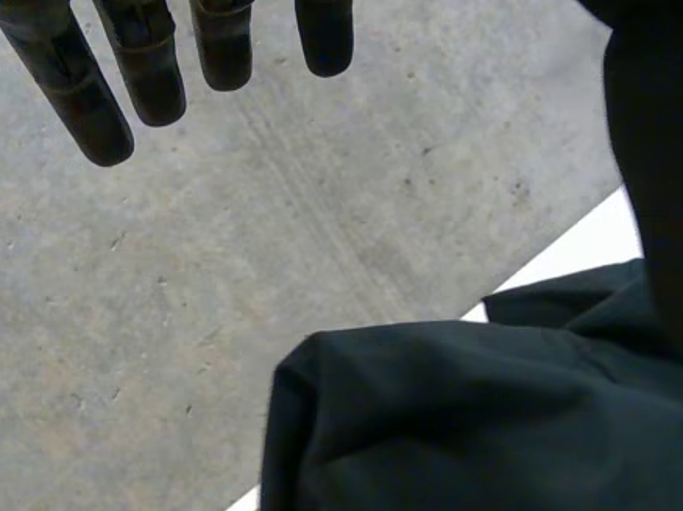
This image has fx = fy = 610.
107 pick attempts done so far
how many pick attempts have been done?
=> 107 pick attempts
Checking: how far is point column 152, row 354 from my camera right now? Use a full sentence.
=> The camera is separated from point column 152, row 354 by 0.549 m.
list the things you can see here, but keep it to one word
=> fabric
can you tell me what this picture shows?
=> dark robot fingers reach in from the top over a speckled grey surface, with dark fabric and a bit of white at the lower right.
